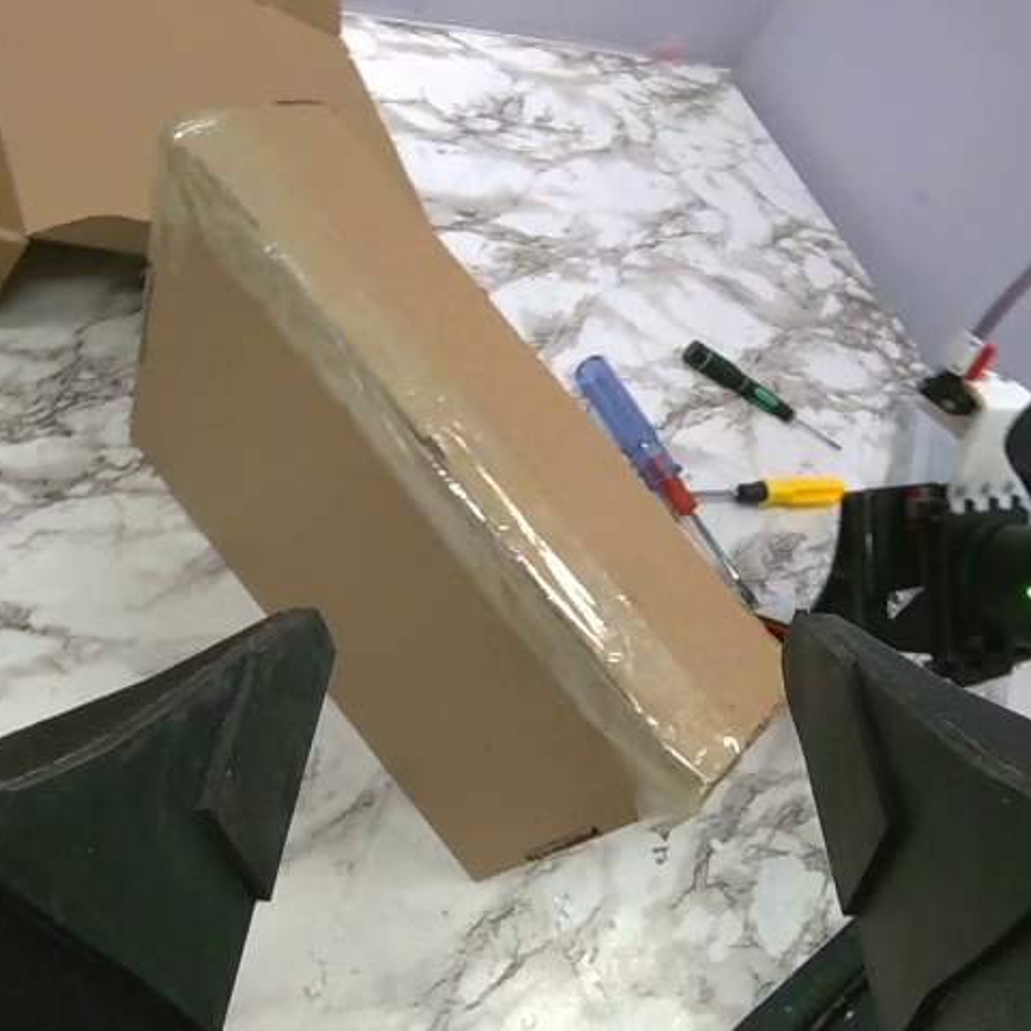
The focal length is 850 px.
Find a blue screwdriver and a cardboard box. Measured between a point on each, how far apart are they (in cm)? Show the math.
Blue screwdriver: at (613, 402), depth ≈ 54.2 cm
Cardboard box: at (35, 102), depth ≈ 39.1 cm
Gap across the image ≈ 30.0 cm
Depth gap = 54.2 − 39.1 = 15.1 cm
Total distance = √(gap across the image² + depth gap²) = √(30.0² + 15.1²) = 33.6 cm
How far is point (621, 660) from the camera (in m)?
0.24
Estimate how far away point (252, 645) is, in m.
0.12
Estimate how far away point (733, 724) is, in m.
0.25
